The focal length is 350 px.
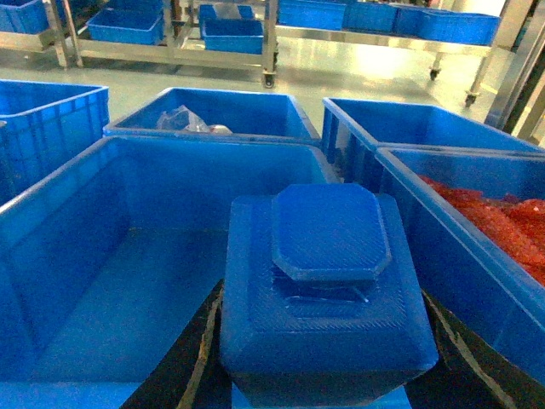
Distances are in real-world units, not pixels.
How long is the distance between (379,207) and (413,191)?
0.36m

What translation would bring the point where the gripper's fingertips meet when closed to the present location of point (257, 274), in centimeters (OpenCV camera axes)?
(-1.3, -1.0, -2.8)

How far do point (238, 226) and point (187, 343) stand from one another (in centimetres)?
2.7

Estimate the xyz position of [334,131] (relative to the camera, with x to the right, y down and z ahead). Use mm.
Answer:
(138, -205, 864)

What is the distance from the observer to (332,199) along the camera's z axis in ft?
0.25

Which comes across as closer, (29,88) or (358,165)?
(358,165)

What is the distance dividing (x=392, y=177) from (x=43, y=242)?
0.44m

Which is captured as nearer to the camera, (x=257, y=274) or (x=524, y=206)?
(x=257, y=274)

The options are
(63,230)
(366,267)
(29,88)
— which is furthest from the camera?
(29,88)

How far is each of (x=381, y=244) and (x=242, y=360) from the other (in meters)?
0.04

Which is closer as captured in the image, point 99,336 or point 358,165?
point 99,336

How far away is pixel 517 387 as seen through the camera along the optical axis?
6.3cm

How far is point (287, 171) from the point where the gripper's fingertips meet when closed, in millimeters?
452

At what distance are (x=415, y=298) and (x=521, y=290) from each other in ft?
0.76

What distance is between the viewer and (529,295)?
239 millimetres

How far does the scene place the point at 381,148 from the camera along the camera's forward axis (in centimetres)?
54.5

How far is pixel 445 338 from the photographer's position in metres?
0.07

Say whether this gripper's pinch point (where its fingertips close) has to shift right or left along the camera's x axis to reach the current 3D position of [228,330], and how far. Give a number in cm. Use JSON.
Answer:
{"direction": "left", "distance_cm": 1.8}

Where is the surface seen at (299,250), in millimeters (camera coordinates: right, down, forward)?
(4, 7, 65)

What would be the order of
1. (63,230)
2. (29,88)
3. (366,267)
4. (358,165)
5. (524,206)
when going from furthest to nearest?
(29,88) → (358,165) → (524,206) → (63,230) → (366,267)

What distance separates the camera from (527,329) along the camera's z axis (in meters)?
0.24

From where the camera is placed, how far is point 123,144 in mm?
511

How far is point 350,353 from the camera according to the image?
0.07m

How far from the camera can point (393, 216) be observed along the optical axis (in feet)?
0.28

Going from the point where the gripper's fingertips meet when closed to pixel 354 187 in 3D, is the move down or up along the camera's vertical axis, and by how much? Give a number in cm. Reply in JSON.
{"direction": "up", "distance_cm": 2.8}

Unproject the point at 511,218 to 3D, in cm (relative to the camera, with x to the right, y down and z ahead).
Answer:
(33.7, 0.8, 49.7)

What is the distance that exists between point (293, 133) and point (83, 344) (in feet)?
1.89
